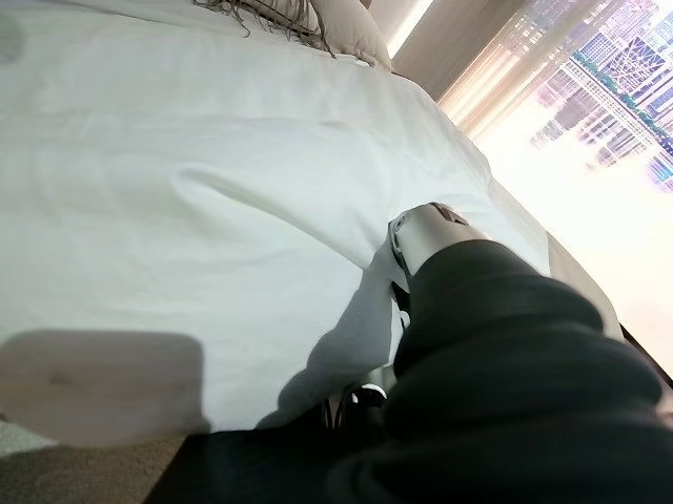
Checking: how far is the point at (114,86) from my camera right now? About 323mm.
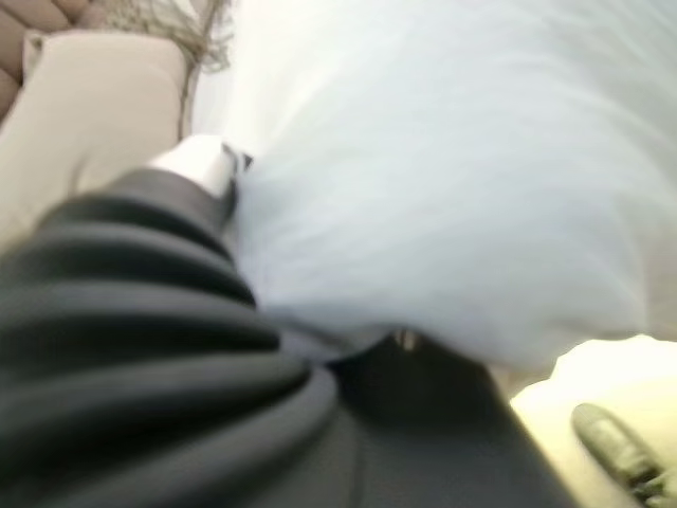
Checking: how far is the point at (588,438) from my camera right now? About 460mm.
